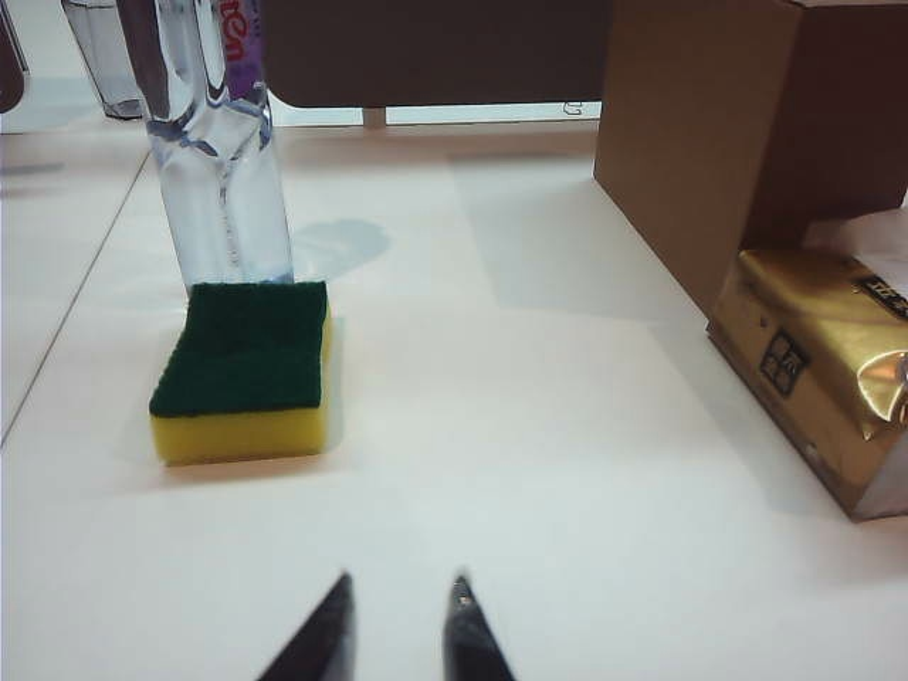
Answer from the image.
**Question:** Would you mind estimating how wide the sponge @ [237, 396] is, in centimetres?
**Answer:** Approx. 6.9 centimetres.

